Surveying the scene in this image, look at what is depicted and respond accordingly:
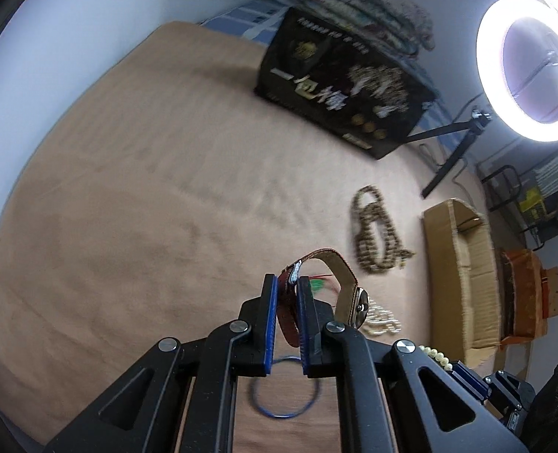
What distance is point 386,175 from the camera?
0.328m

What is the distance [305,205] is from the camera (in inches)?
9.97

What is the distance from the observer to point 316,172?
0.277 meters

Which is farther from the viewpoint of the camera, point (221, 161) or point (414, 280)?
point (414, 280)

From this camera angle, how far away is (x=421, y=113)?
249mm

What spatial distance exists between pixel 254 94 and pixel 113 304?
0.315 metres

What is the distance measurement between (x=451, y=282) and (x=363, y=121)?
0.833 ft

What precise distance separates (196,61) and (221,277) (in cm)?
33.7

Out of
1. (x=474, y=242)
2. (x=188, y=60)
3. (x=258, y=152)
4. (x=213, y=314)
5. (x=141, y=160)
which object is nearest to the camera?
(x=213, y=314)

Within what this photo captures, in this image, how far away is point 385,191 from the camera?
0.313 meters

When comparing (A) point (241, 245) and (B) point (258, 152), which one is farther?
(B) point (258, 152)

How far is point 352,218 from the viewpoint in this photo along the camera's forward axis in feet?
0.887

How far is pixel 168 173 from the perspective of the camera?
0.692 feet

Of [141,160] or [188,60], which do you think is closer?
[141,160]

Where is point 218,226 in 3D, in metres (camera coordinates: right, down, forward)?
(-0.057, 0.000, 0.212)

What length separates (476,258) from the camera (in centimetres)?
31.9

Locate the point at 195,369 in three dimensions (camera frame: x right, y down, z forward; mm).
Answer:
(-30, 50, 65)

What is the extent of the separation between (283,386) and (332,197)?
21.8 centimetres

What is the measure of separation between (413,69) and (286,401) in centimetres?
136.4

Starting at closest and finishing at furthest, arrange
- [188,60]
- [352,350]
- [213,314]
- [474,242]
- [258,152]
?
[352,350]
[213,314]
[258,152]
[188,60]
[474,242]

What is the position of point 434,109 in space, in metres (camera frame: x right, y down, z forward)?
(0.602, -0.457, 0.650)

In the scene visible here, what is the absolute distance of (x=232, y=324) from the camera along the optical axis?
0.258 ft

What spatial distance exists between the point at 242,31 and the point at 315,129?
377 mm
